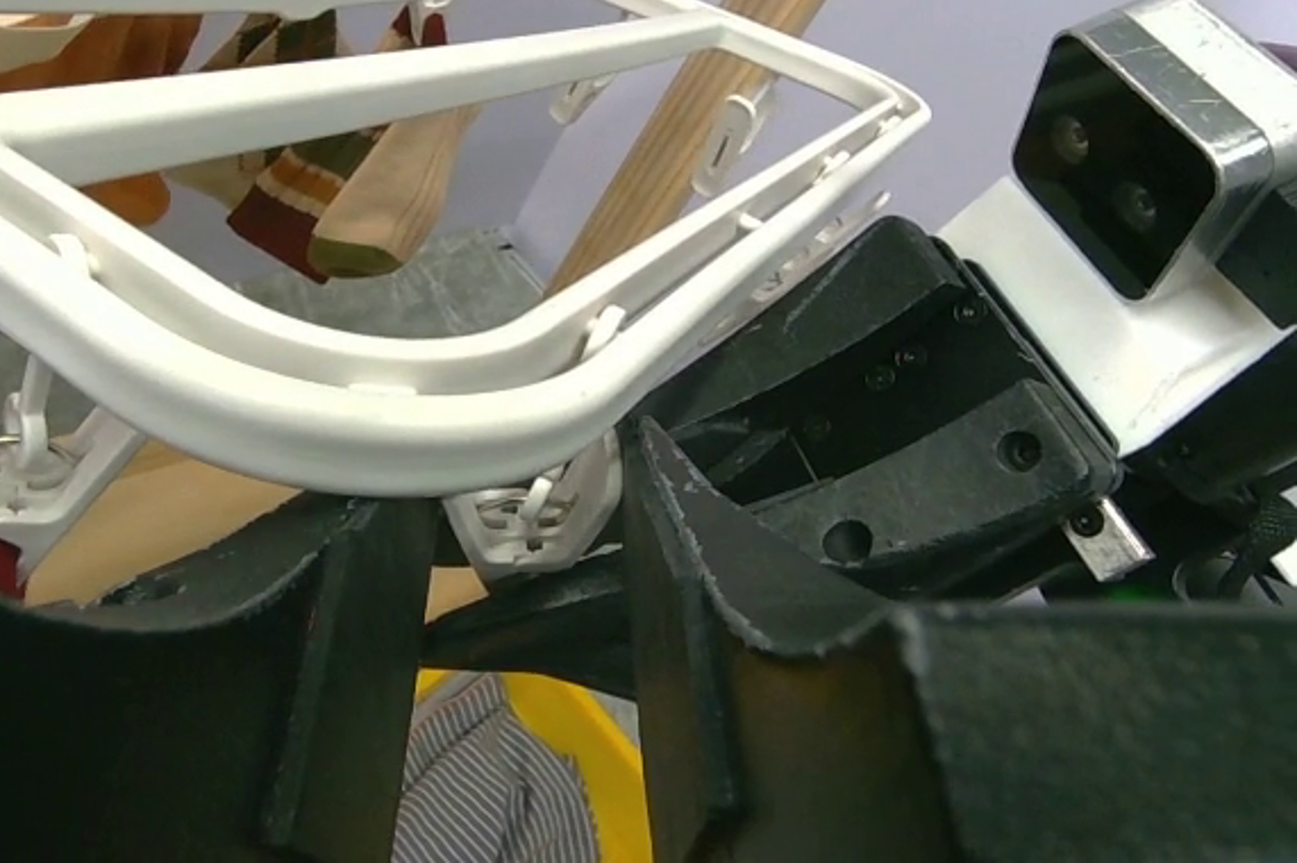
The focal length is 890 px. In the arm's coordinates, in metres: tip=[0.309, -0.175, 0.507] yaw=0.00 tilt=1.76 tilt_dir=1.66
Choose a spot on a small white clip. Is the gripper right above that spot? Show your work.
Small white clip: at (537, 528)
Where the gripper would land: (531, 429)
Error right in the picture ≈ 0.011 m
Error up in the picture ≈ -0.002 m
Picture right, in the arm's axes = (cos(yaw), sin(yaw)) = (cos(0.00), sin(0.00)) = (1.000, 0.000)
Picture up, in the arm's axes = (-sin(yaw), cos(yaw)) = (0.000, 1.000)
Move = error right × picture right + error up × picture up = 0.011 × (1.000, 0.000) + (-0.002) × (0.000, 1.000) = (0.011, -0.002) m
Goal = tip + move = (0.309, -0.175) + (0.011, -0.002) = (0.320, -0.177) m
Distance to move = √(0.011² + (-0.002)²) = 0.011 m
Lined up (within 0.02 m)? 0.011 < 0.02, so yes
